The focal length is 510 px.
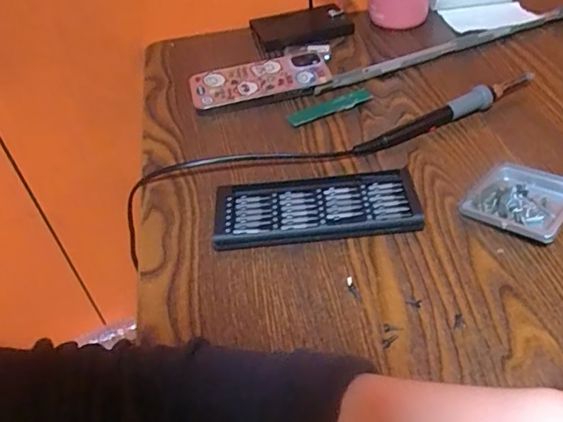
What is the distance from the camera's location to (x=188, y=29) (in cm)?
64.2

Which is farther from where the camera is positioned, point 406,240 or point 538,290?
point 406,240

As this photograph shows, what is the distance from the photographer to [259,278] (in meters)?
0.364

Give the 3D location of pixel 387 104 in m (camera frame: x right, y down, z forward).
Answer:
(0.102, -0.102, 0.488)

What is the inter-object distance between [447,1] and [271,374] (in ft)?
1.667

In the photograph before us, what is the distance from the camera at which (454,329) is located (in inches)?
12.37

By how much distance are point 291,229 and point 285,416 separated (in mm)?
159

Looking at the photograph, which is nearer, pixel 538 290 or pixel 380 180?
pixel 538 290

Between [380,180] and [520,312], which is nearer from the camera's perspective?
[520,312]

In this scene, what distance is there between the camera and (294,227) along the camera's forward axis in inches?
15.01

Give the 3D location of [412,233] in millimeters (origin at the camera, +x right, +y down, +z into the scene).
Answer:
(96, 17, 371)

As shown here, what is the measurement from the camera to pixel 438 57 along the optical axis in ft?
1.755

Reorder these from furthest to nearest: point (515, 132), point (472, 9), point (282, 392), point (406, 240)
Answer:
point (472, 9) > point (515, 132) > point (406, 240) > point (282, 392)

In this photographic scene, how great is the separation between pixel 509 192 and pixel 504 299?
3.68 inches

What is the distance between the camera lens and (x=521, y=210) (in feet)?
1.194

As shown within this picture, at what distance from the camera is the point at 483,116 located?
466 millimetres

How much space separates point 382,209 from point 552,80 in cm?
25.2

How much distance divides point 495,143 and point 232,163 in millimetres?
231

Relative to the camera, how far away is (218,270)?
37.4 centimetres

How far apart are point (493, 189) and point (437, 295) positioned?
10.6cm

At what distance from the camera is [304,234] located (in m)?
0.379

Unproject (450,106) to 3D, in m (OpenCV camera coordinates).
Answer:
(0.150, -0.093, 0.449)

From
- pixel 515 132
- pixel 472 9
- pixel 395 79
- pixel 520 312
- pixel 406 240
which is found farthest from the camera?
pixel 472 9
